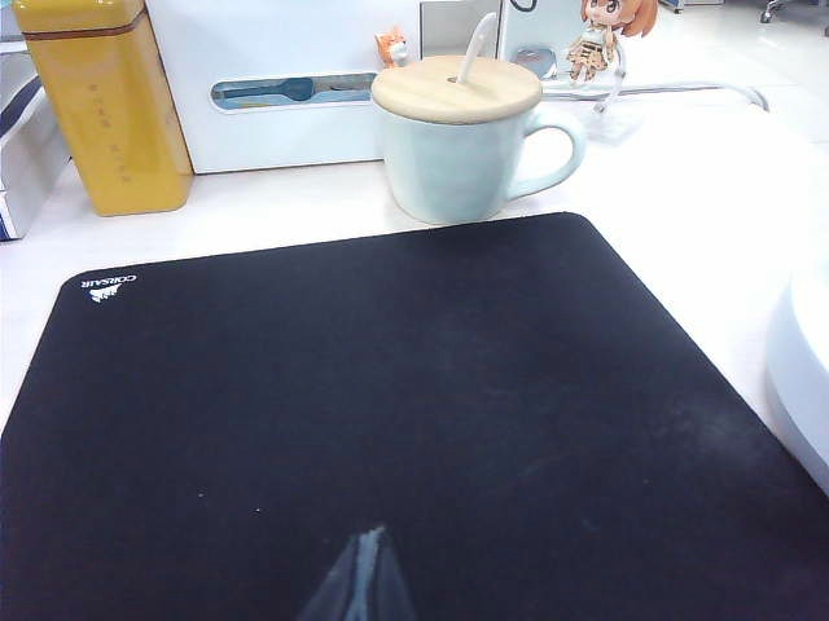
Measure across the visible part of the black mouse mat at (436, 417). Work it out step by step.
Real size ~ 32.7 cm
Endpoints: (9, 417), (757, 417)
Size in pixels = 757 - 9 = 748 px
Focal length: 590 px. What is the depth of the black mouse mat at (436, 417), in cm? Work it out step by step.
Depth = focal length * real size / size in pixels = 590 * 32.7 / 748 = 25.8 cm
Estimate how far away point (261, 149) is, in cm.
43.7
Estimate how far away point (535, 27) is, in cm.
57.4
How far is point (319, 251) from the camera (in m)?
0.36
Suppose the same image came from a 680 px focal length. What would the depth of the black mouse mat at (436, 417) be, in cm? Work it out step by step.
Depth = focal length * real size / size in pixels = 680 * 32.7 / 748 = 29.7 cm
